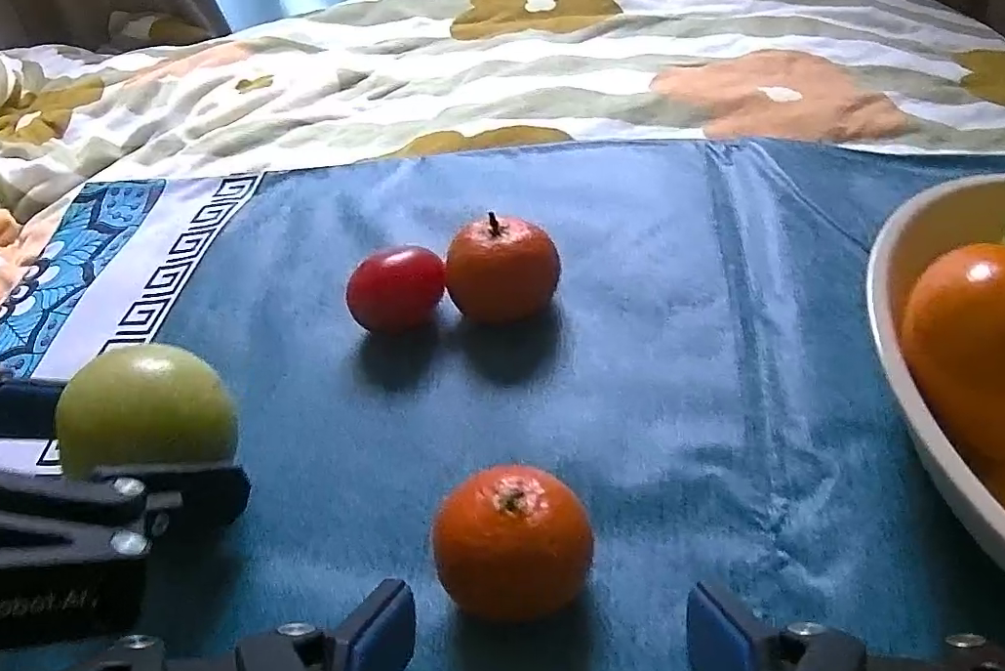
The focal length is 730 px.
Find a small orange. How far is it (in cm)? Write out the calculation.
Position in the image: (511, 533)
Endpoints: (431, 543), (592, 543)
Apparent size = 592 − 431 = 161 px
Actual size ≈ 3.6 cm
Distance from the camera = focal length × actual size / apparent size = 730 × 3.6 / 161 = 16.3 cm
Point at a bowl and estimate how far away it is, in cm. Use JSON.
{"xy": [961, 212], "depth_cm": 22.0}
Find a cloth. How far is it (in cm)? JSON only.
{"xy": [701, 384], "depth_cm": 21.6}
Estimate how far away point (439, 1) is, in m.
1.057
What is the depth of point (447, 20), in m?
1.019
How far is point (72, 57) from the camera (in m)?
1.122
